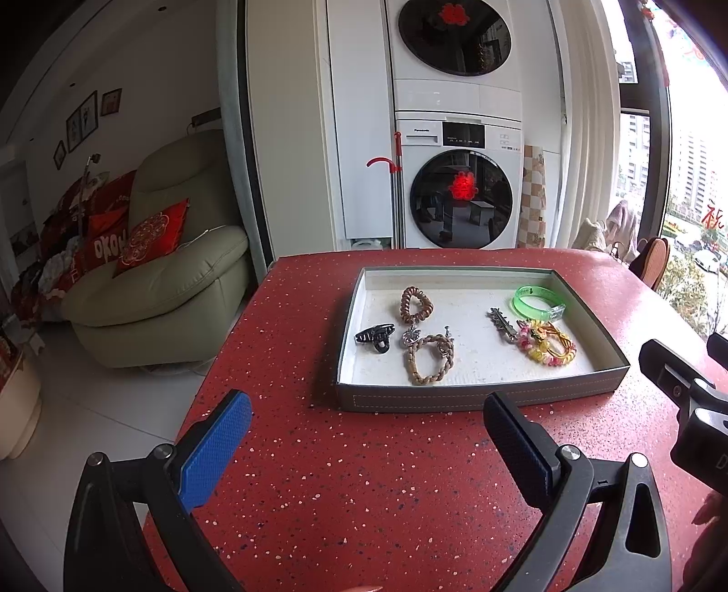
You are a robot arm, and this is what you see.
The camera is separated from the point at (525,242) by 50.7 in.
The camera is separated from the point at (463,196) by 45.3 in.
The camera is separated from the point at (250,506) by 6.3 in.
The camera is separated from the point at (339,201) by 45.0 in.
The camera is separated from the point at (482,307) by 13.4 in.
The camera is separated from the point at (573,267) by 16.9 in.
